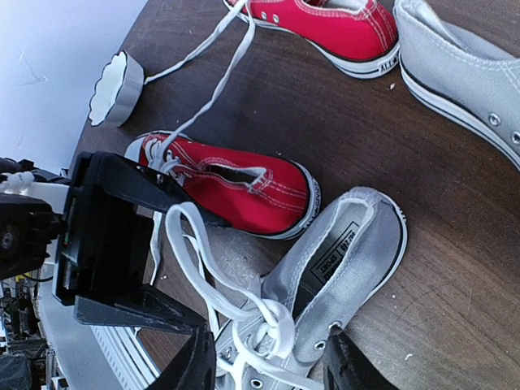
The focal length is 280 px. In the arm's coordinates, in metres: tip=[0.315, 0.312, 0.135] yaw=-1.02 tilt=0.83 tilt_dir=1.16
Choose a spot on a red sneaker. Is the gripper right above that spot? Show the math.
Red sneaker: pixel (268, 195)
Going straight down, the gripper lands at: (330, 309)
Gap right in the image ≈ -0.029 m
Gap up in the image ≈ 0.069 m
Image right, in the arm's axes = (cos(yaw), sin(yaw)) = (cos(-1.02), sin(-1.02)) = (0.523, -0.852)
Image up, in the arm's axes = (-sin(yaw), cos(yaw)) = (0.852, 0.523)
Move = gap right × image right + gap up × image up = -0.029 × (0.523, -0.852) + 0.069 × (0.852, 0.523) = (0.044, 0.061) m
Goal = tip + move = (0.315, 0.312) + (0.044, 0.061) = (0.359, 0.373) m
Length of the move = √(0.044² + 0.061²) = 0.075 m
Lined up (within 0.02 m)? 0.075 ≥ 0.02, so no
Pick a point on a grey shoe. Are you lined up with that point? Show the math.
Grey shoe: pixel (463, 76)
Going straight down, the gripper lands at: (330, 309)
Gap right in the image ≈ 0.096 m
Gap up in the image ≈ 0.122 m
Image right, in the arm's axes = (cos(yaw), sin(yaw)) = (cos(-1.02), sin(-1.02)) = (0.523, -0.852)
Image up, in the arm's axes = (-sin(yaw), cos(yaw)) = (0.852, 0.523)
Move = gap right × image right + gap up × image up = 0.096 × (0.523, -0.852) + 0.122 × (0.852, 0.523) = (0.154, -0.018) m
Goal = tip + move = (0.315, 0.312) + (0.154, -0.018) = (0.469, 0.294) m
Length of the move = √(0.154² + (-0.018)²) = 0.155 m
Lined up (within 0.02 m)? 0.155 ≥ 0.02, so no
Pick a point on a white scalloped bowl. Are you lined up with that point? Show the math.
White scalloped bowl: pixel (118, 88)
Going straight down, the gripper lands at: (330, 309)
Gap right in the image ≈ -0.303 m
Gap up in the image ≈ 0.275 m
Image right, in the arm's axes = (cos(yaw), sin(yaw)) = (cos(-1.02), sin(-1.02)) = (0.523, -0.852)
Image up, in the arm's axes = (-sin(yaw), cos(yaw)) = (0.852, 0.523)
Move = gap right × image right + gap up × image up = -0.303 × (0.523, -0.852) + 0.275 × (0.852, 0.523) = (0.076, 0.402) m
Goal = tip + move = (0.315, 0.312) + (0.076, 0.402) = (0.391, 0.714) m
Length of the move = √(0.076² + 0.402²) = 0.409 m
Lined up (within 0.02 m)? 0.409 ≥ 0.02, so no
